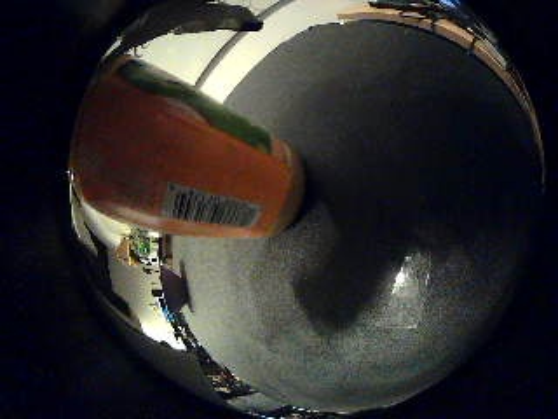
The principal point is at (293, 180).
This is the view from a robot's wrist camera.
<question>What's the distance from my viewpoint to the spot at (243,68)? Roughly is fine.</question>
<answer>About 394 mm</answer>
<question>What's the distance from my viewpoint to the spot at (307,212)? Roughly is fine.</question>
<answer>About 84 mm</answer>
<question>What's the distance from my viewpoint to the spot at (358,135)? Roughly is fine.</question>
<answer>About 80 mm</answer>
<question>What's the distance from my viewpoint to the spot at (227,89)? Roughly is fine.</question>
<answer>About 437 mm</answer>
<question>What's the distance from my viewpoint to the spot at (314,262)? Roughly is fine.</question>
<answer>About 71 mm</answer>
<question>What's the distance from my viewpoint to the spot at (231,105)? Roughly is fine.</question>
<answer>About 315 mm</answer>
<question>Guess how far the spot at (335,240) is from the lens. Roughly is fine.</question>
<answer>About 69 mm</answer>
